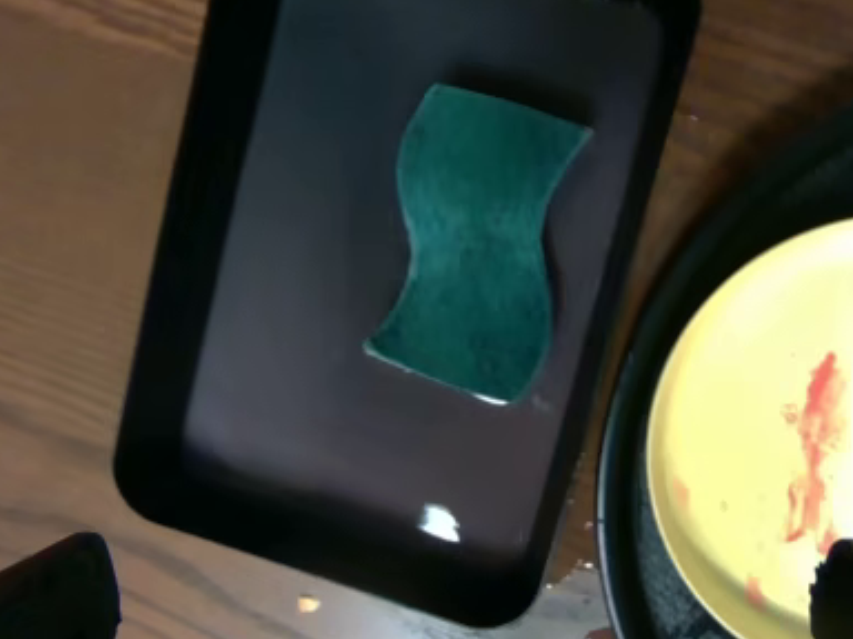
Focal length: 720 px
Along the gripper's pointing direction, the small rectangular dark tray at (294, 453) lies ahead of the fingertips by 8 inches.
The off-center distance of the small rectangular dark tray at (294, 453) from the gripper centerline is 3 inches to the left.
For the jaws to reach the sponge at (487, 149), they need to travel 0 inches to the right, 0 inches up and 8 inches forward.
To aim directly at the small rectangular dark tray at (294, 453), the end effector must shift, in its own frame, down.
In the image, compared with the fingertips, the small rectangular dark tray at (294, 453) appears higher.
